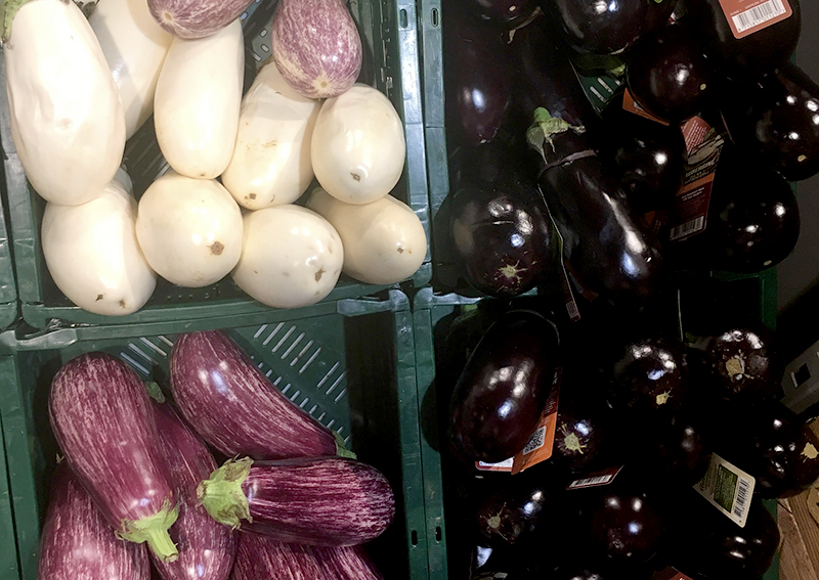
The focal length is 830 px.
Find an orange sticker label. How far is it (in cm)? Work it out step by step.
Pixel: (535, 439)
Endpoints: (509, 472), (560, 370)
Size in pixels = √((560 − 509)² + (472 − 370)²) = 114 px
True size ≈ 10.5 cm
Depth = focal length × true size / size in pixels = 830 × 10.5 / 114 = 76.4 cm
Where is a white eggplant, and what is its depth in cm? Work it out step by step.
Pixel: (201, 101)
Endpoints: (188, 175), (217, 32)
Size in pixels = √((217 − 188)² + (175 − 32)²) = 146 px
True size ≈ 11.6 cm
Depth = focal length × true size / size in pixels = 830 × 11.6 / 146 = 65.9 cm
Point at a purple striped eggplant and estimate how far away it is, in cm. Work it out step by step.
Pixel: (114, 446)
Endpoints: (77, 358), (163, 559)
Size in pixels = √((163 − 77)² + (559 − 358)²) = 219 px
True size ≈ 17.7 cm
Depth = focal length × true size / size in pixels = 830 × 17.7 / 219 = 67.1 cm
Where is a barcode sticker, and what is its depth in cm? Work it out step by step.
Pixel: (728, 489)
Endpoints: (710, 459), (746, 520)
Size in pixels = √((746 − 710)² + (520 − 459)²) = 71 px
True size ≈ 6.9 cm
Depth = focal length × true size / size in pixels = 830 × 6.9 / 71 = 80.7 cm
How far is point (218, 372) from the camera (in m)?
0.744
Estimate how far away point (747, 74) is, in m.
0.765
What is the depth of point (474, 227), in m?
0.711
